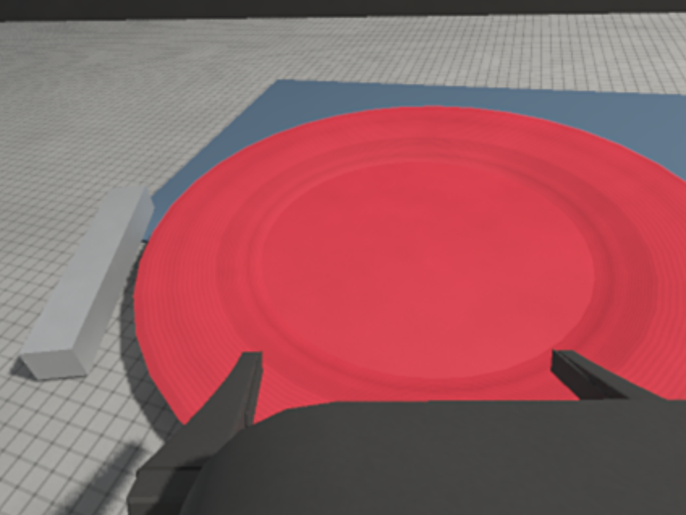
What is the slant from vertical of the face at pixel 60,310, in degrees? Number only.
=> 90
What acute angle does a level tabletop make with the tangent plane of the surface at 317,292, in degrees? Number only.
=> 0
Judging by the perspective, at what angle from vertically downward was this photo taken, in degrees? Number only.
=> 48
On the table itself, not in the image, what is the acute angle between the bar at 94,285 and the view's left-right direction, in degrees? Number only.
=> 85
